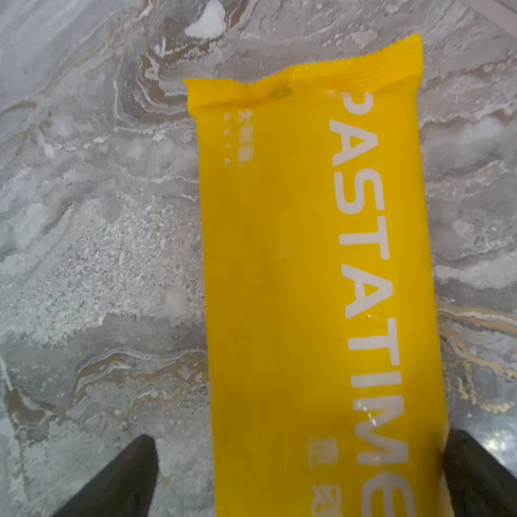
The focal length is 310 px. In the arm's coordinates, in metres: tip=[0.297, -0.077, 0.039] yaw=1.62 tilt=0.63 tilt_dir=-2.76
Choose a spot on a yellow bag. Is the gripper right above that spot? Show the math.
Yellow bag: at (328, 384)
Where the gripper would land: (291, 451)
Offset right in the picture ≈ 0.012 m
Offset up in the picture ≈ 0.019 m
Picture right, in the arm's axes = (cos(yaw), sin(yaw)) = (cos(1.62), sin(1.62)) = (-0.049, 0.999)
Picture up, in the arm's axes = (-sin(yaw), cos(yaw)) = (-0.999, -0.049)
Move = offset right × picture right + offset up × picture up = 0.012 × (-0.049, 0.999) + 0.019 × (-0.999, -0.049) = (-0.020, 0.011) m
New position = tip + move = (0.297, -0.077) + (-0.020, 0.011) = (0.277, -0.066) m
Distance to move = √((-0.020)² + 0.011²) = 0.023 m
Lined up (within 0.02 m)? 0.023 ≥ 0.02, so no
